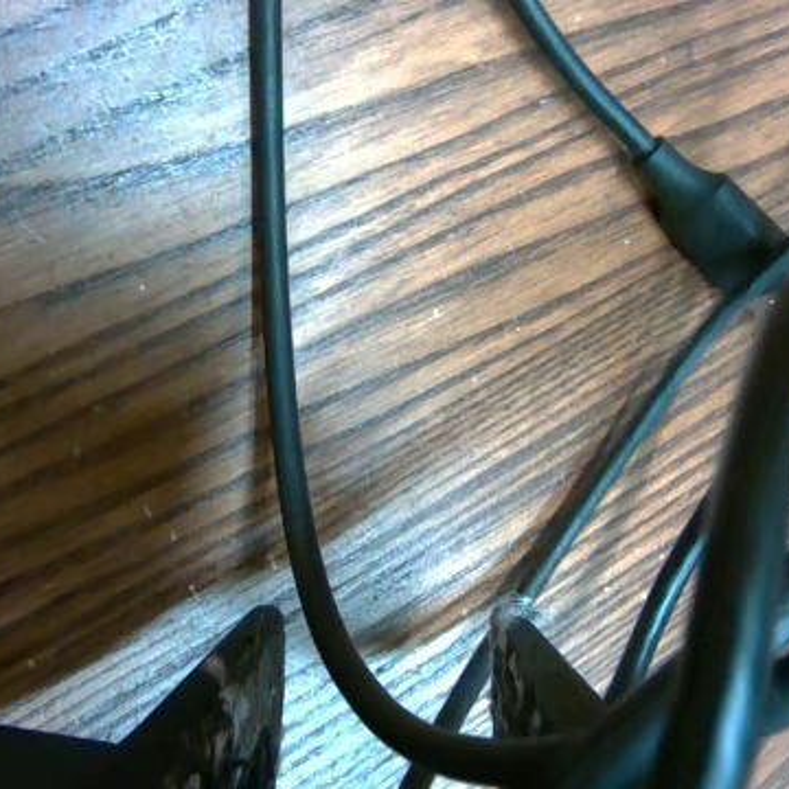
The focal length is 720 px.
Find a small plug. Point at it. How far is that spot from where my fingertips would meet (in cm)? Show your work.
Where the fingertips would meet: pixel (391, 647), depth: about 9.5 cm
Small plug: pixel (726, 233), depth: about 13.4 cm
Ahead = object depth - fingertip depth = 13.4 - 9.5 = 3.9 cm
Right of the fingertips: about 6.3 cm
Down from the fingertips: about -6.4 cm
Total distance = sqrt(ahead^2 + right^2 + down^2) = sqrt(3.9^2 + 6.3^2 + (-6.4)^2) = 9.8 cm
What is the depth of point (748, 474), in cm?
5.4
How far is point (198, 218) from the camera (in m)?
0.103
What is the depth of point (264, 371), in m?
0.110
